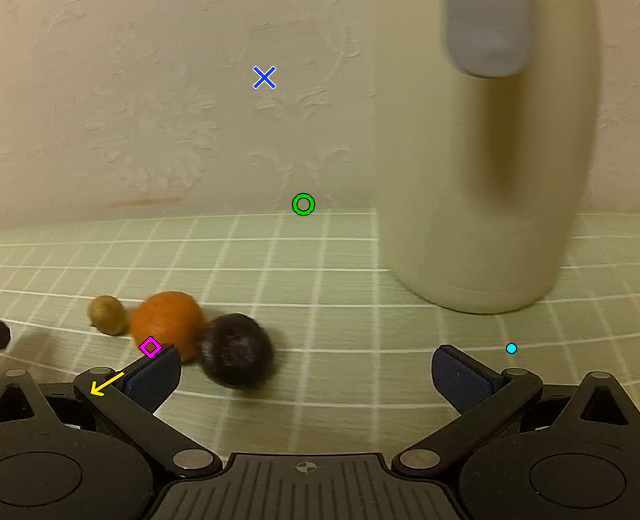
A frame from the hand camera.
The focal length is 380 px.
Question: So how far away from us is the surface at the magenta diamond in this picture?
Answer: ~19.7 centimetres

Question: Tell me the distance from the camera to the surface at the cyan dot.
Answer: ~19.9 centimetres

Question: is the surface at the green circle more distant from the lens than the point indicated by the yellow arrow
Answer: yes

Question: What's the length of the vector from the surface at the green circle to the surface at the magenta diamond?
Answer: ~19.6 centimetres

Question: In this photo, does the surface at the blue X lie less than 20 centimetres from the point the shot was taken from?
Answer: no

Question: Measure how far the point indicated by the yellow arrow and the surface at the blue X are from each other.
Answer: ~27.0 centimetres

